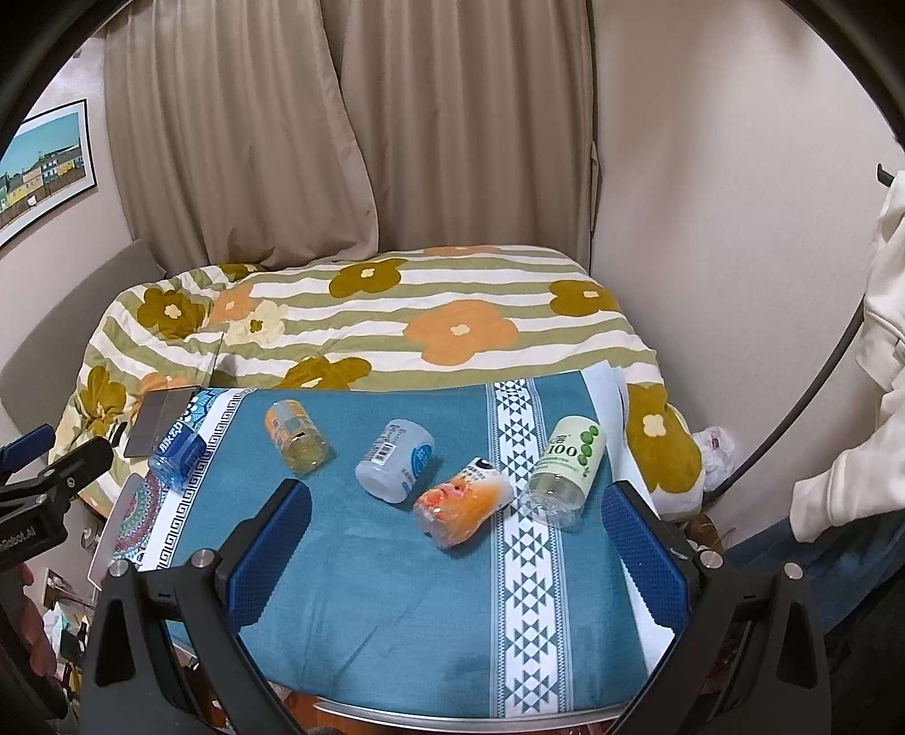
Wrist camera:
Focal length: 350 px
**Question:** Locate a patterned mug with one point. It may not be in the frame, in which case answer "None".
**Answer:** None

